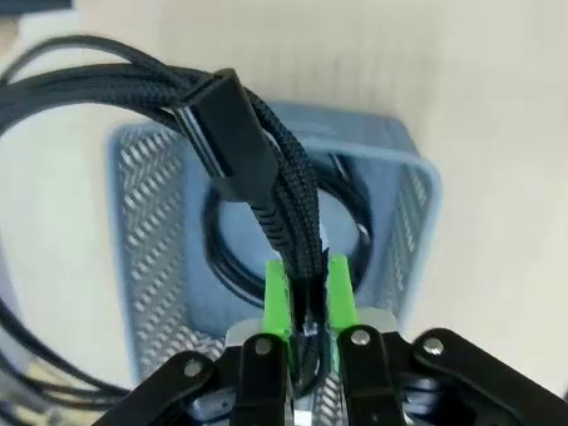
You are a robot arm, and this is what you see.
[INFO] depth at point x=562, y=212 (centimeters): 38.3
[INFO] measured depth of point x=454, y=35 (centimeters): 33.3
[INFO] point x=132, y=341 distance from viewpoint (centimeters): 38.4
